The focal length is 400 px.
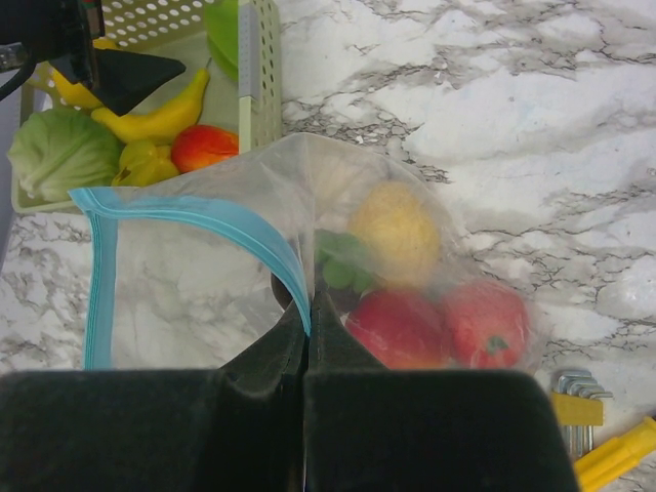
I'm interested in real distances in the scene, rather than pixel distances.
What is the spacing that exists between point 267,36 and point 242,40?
0.157 feet

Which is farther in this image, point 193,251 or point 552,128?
point 193,251

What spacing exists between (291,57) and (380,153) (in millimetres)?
142

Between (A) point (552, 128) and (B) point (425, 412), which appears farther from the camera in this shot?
(A) point (552, 128)

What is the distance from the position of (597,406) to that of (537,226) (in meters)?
0.136

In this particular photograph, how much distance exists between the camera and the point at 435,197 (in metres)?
0.341

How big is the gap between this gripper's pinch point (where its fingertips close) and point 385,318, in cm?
12.7

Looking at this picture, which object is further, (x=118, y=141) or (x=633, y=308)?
(x=118, y=141)

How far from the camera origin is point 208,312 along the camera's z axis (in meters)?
0.415

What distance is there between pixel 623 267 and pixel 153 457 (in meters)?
0.343

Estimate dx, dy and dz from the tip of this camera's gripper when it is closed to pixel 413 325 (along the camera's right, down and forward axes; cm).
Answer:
(6.1, 3.2, 11.8)

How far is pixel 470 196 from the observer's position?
0.331 meters

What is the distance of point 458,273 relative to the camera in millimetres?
324

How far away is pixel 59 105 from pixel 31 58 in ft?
0.650

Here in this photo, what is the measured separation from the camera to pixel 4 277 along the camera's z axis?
541 mm

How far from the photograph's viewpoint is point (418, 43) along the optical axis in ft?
1.172

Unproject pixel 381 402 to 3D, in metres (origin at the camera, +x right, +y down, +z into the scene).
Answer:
(0.004, 0.012, 0.032)

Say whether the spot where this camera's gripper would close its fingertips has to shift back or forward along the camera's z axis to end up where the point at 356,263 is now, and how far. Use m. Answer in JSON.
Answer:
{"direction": "forward", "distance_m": 0.141}

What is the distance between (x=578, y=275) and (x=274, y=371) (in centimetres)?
29.5

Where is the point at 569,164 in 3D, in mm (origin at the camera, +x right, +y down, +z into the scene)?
(183, -64, 306)

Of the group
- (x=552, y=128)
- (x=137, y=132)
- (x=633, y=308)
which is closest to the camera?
(x=633, y=308)

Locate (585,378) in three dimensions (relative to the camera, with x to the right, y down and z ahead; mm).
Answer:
(185, 95, 289)

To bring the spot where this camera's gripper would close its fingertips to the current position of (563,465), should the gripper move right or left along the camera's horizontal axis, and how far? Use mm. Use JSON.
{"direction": "right", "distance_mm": 23}

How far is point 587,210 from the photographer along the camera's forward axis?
0.299 meters

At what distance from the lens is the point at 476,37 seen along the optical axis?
0.340 metres

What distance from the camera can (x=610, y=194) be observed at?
0.968 feet

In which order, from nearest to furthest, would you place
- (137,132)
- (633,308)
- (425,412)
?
(425,412) → (633,308) → (137,132)
